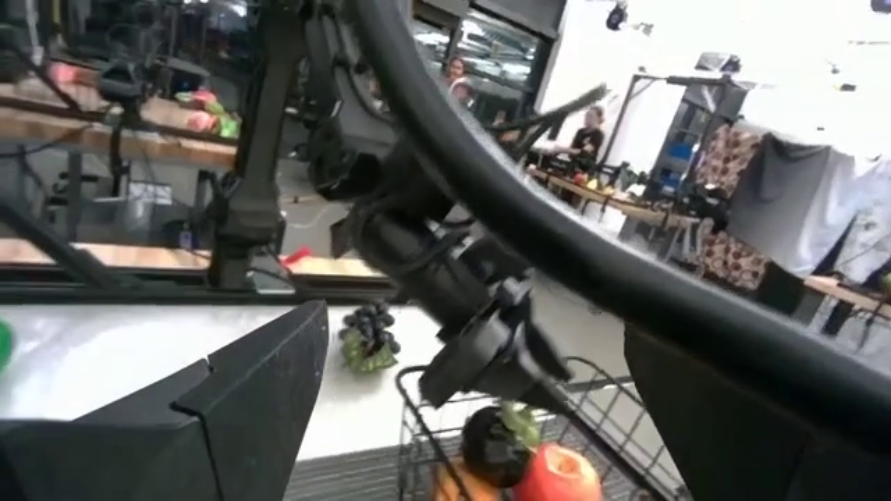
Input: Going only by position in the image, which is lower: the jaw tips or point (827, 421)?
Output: point (827, 421)
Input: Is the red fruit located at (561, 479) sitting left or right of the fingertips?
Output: right
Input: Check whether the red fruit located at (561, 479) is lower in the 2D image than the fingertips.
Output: yes
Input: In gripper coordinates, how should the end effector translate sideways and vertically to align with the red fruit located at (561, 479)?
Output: right by 9.1cm, down by 25.7cm
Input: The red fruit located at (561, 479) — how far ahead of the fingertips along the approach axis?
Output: 18.4cm
